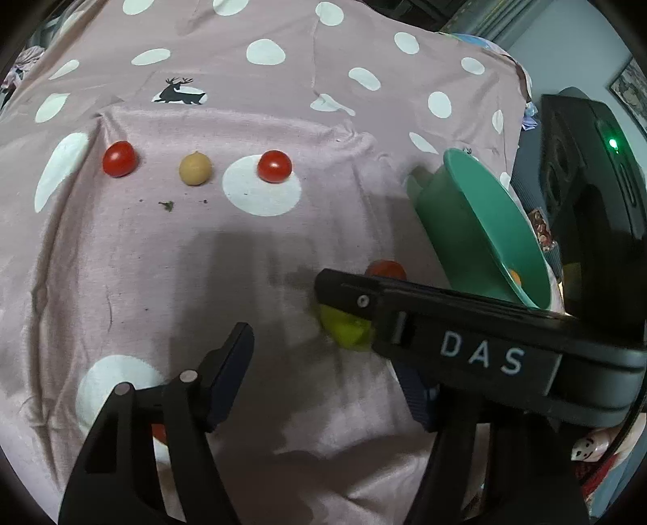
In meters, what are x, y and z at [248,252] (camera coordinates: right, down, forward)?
(-0.050, -0.008, 0.158)

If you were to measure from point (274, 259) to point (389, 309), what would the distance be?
0.384 feet

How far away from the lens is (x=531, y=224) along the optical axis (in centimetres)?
50.7

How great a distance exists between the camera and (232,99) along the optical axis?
0.224m

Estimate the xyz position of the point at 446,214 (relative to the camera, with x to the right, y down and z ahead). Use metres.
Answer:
(0.099, -0.041, 0.182)

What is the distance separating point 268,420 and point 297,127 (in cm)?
23.1

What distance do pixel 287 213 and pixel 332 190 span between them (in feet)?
0.176

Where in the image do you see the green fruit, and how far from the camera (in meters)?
(344,329), 0.131 meters

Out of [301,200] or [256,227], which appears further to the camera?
[301,200]

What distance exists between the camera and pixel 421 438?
0.384ft

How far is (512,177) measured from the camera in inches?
21.67

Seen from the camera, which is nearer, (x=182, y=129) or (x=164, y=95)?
(x=182, y=129)

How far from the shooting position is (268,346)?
0.134 m

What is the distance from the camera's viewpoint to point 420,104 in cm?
43.0

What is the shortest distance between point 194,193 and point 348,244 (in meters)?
0.125

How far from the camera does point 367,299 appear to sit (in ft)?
0.324

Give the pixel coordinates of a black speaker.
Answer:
(586, 169)

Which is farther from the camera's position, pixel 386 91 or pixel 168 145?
pixel 386 91

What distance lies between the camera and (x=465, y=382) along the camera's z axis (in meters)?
0.042
